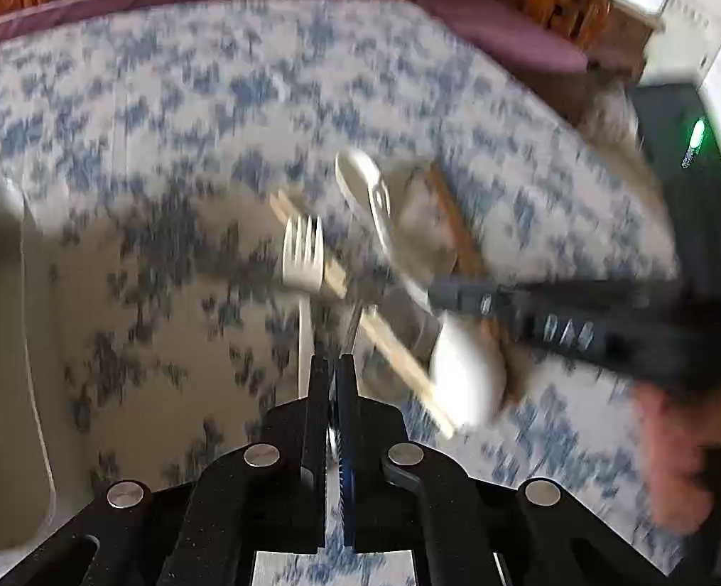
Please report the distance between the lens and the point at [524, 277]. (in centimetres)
It's about 30.4 cm away.
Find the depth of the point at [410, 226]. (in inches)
It's about 12.2 in away.
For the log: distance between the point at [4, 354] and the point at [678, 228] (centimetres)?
Around 32.2 cm.
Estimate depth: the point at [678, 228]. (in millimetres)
Around 115 mm.
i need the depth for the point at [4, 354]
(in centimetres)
It's roughly 18.9 cm from the lens.
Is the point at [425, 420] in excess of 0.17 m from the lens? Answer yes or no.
yes
